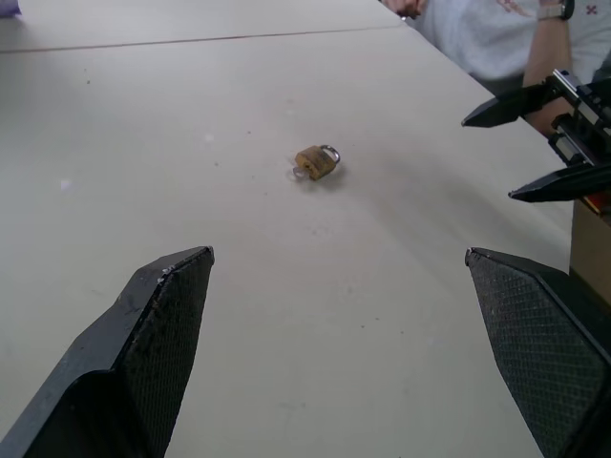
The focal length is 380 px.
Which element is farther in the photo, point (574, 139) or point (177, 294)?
point (574, 139)

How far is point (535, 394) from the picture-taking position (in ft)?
0.23

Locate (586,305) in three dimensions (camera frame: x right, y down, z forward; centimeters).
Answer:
(5.0, 1.3, 6.6)

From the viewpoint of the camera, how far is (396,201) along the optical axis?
0.989ft

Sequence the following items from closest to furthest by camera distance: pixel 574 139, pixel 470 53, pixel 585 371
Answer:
pixel 585 371 → pixel 574 139 → pixel 470 53

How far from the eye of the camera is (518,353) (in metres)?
0.08

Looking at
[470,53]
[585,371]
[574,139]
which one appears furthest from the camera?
[470,53]

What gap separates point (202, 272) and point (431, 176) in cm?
29.3

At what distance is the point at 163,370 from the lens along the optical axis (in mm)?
70

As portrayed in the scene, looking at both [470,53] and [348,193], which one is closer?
[348,193]

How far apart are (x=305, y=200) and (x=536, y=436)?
7.93 inches

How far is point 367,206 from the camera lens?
283 mm

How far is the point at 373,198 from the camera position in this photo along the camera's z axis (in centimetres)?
29.3

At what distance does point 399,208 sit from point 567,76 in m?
0.16

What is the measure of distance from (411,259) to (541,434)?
7.70 inches

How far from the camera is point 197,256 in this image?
9.3cm

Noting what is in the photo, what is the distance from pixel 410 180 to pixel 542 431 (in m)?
0.28

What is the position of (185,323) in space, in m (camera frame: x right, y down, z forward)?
(-0.025, 0.020, 0.080)

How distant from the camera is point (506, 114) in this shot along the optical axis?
0.959 ft

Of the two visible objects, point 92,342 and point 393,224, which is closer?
point 92,342

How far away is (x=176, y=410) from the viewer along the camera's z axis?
74 mm

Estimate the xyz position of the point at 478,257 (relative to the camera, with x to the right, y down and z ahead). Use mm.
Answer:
(45, 7, 97)
